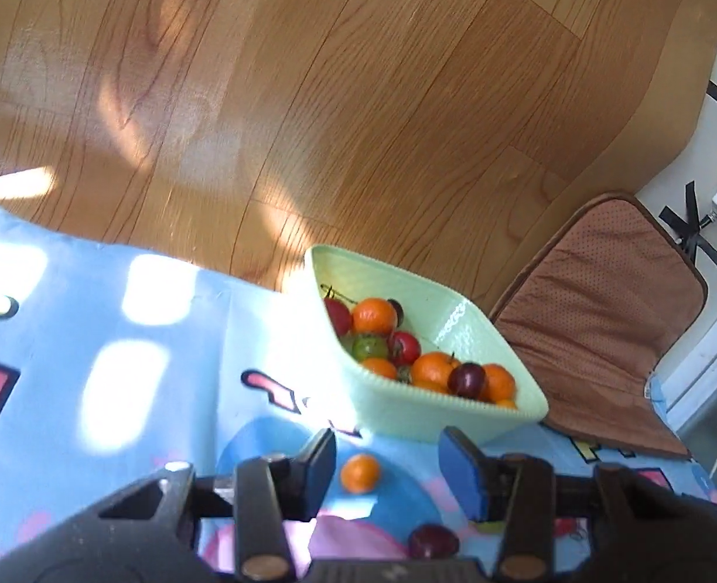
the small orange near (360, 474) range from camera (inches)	8.2
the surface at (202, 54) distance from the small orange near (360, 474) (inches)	12.3
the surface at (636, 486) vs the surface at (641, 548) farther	surface at (636, 486)
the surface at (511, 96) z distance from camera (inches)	12.8
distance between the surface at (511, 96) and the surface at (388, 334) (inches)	8.8
